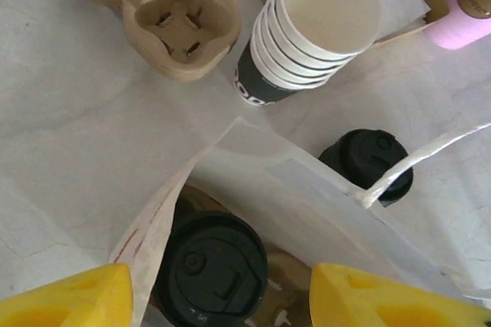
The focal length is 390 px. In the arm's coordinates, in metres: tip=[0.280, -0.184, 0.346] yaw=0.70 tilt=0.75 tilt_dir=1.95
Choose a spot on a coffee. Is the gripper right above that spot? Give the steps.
Coffee: at (208, 273)
Spot straight below the gripper: (129, 249)
Offset right in the picture ≈ 0.046 m
Offset up in the picture ≈ -0.014 m
Picture right, in the arm's axes = (cos(yaw), sin(yaw)) = (cos(0.70), sin(0.70)) = (0.765, 0.644)
Picture up, in the arm's axes = (-sin(yaw), cos(yaw)) = (-0.644, 0.765)
Move = offset right × picture right + offset up × picture up = 0.046 × (0.765, 0.644) + (-0.014) × (-0.644, 0.765) = (0.044, 0.019) m
Goal = tip + move = (0.280, -0.184) + (0.044, 0.019) = (0.324, -0.165) m
Distance to move = √(0.044² + 0.019²) = 0.048 m
Lined up (within 0.02 m)? 0.048 ≥ 0.02, so no
